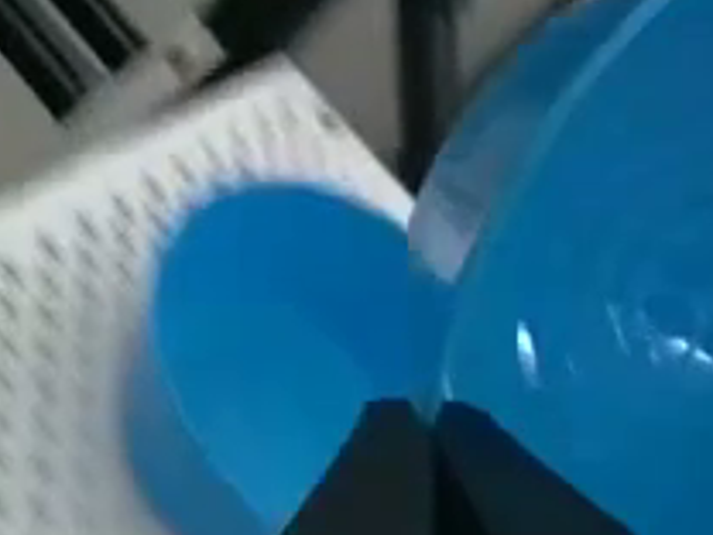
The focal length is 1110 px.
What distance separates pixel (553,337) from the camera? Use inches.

~5.8 inches.

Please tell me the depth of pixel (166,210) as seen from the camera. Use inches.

~14.0 inches.

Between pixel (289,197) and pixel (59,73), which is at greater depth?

Pixel (59,73).

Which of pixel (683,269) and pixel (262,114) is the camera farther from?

Pixel (262,114).

